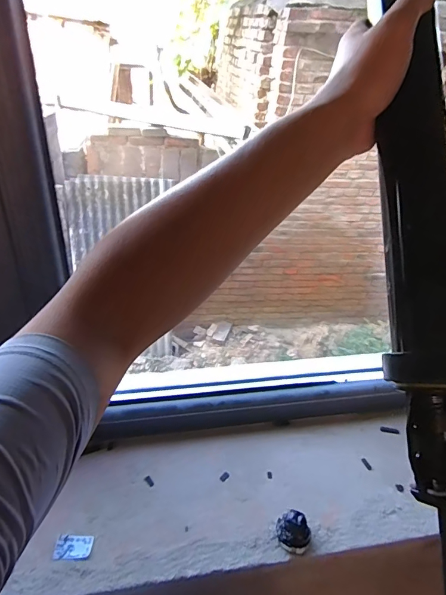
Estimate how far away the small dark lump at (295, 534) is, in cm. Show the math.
Edge pixels: (293, 509), (293, 554)
Real span ≈ 6.4 cm
Span in the image = 554 − 509 = 45 px
Focal length ≈ 400 px
Distance = focal length × real span ÷ span in the image = 400 × 6.4 ÷ 45 = 56.9 cm
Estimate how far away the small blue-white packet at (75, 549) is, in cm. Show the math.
Edge pixels: (54, 547), (92, 548)
Real span ≈ 5.3 cm
Span in the image = √((92 − 54)² + (548 − 547)²) = 38 px
Distance = focal length × real span ÷ span in the image = 400 × 5.3 ÷ 38 = 55.8 cm
